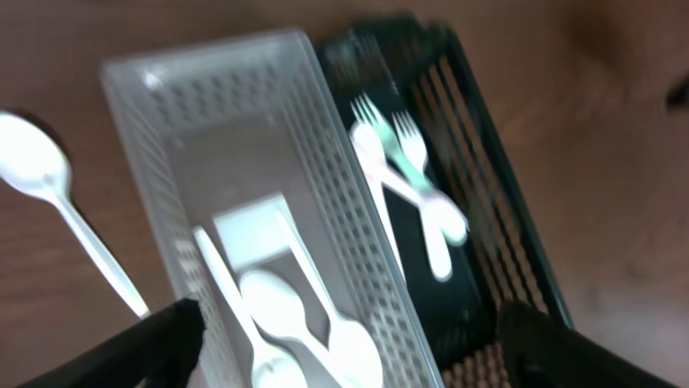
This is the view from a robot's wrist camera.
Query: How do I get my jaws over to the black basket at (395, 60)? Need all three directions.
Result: Head 4.5 centimeters to the right, 4.1 centimeters up and 27.1 centimeters forward.
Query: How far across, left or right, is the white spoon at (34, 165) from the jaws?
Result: 22.0 centimeters to the left.
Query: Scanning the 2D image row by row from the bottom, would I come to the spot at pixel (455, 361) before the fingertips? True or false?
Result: True.
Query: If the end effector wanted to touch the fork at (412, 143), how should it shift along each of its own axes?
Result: The fingertips will meet the fork at (412, 143) after a gripper-frame move of 6.3 centimeters to the right, 3.1 centimeters down and 24.9 centimeters forward.
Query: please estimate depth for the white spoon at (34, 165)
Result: About 24.4 centimeters from the camera.
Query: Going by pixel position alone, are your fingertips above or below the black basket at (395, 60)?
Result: The fingertips appear below the black basket at (395, 60) in the photo.
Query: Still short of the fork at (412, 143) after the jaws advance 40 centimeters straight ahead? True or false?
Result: False.
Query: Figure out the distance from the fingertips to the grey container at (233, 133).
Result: About 24.1 centimeters straight-line.
